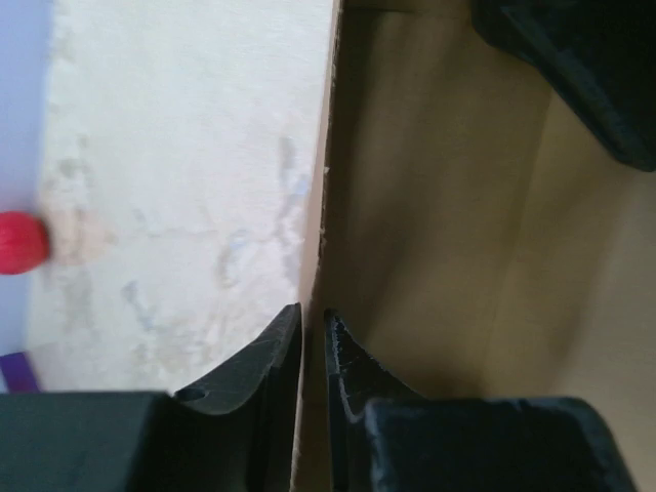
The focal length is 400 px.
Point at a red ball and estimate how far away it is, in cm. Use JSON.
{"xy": [24, 236], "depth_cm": 46.8}
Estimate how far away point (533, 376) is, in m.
0.169
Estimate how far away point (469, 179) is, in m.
0.154
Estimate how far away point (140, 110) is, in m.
0.336
